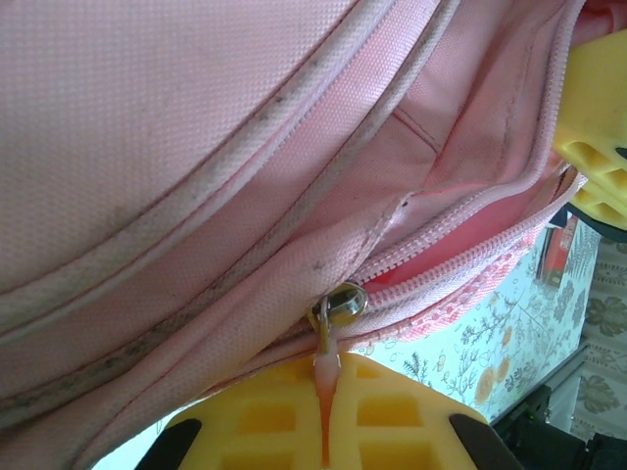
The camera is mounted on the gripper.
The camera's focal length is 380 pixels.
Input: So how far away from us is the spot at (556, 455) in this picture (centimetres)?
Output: 39.8 centimetres
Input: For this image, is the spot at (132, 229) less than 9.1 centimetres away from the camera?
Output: yes
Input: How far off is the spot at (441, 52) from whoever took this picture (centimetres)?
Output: 11.3 centimetres
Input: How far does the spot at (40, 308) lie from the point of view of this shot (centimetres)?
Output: 6.8 centimetres
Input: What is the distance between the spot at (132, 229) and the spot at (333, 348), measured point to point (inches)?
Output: 1.9 inches
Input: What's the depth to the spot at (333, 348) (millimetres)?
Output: 82 millimetres
